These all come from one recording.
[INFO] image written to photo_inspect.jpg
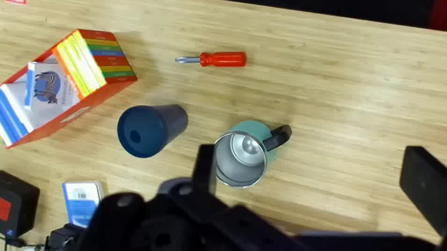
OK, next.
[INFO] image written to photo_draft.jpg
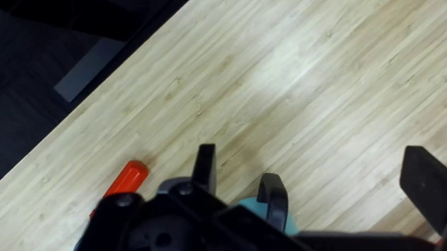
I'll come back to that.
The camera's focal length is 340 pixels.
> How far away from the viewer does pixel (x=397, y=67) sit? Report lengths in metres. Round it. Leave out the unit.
0.37
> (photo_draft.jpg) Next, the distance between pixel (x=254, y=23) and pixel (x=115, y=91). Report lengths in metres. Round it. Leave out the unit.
0.17
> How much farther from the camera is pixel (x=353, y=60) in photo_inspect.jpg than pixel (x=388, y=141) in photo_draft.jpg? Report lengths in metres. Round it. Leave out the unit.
0.16
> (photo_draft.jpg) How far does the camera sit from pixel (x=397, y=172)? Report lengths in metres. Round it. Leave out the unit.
0.39
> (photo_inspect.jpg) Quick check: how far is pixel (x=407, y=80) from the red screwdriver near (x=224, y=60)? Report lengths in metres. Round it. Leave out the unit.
0.30
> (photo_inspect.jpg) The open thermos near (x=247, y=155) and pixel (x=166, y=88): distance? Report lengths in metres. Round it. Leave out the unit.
0.21
